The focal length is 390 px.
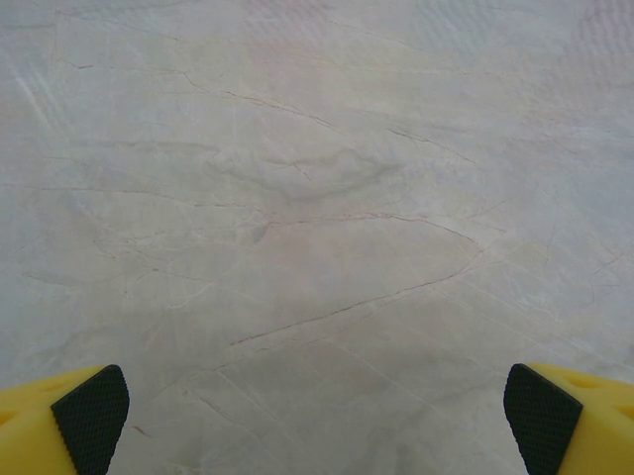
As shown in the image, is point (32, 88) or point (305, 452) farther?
point (32, 88)

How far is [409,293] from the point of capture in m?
0.163

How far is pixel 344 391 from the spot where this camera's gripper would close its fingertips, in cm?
5.1

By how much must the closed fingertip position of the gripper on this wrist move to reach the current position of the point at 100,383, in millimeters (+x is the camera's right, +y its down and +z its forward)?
(-46, -4, -10)

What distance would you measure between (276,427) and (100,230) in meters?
0.116

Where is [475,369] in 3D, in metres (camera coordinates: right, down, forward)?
(0.062, 0.049, 0.145)

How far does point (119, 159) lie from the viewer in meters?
0.201

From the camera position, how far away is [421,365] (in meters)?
0.145

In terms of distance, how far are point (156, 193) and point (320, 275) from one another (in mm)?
91

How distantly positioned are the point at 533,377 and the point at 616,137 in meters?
0.218

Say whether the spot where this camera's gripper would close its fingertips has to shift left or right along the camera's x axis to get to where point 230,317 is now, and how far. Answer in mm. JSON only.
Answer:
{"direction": "left", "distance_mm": 33}

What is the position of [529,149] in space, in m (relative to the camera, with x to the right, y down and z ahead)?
(0.124, -0.050, 0.219)

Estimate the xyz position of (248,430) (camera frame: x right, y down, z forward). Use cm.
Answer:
(-2.1, 6.5, 13.0)

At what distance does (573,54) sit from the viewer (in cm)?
28.2

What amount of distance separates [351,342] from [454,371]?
4.0 cm

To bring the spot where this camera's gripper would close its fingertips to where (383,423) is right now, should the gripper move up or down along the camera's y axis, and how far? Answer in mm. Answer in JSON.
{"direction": "down", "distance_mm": 28}

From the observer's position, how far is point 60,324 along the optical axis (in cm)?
14.8

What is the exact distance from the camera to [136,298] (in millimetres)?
156

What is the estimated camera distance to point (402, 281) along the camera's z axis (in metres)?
0.166

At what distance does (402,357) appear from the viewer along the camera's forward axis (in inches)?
5.78

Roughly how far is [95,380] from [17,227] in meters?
0.132

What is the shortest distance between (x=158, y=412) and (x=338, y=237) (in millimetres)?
99

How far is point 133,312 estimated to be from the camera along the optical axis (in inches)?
6.01

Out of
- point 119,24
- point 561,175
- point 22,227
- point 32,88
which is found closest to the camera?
point 22,227

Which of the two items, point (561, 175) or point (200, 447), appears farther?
point (561, 175)

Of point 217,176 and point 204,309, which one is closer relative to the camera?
point 204,309

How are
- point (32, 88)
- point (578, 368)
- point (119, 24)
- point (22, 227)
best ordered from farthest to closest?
1. point (119, 24)
2. point (32, 88)
3. point (22, 227)
4. point (578, 368)
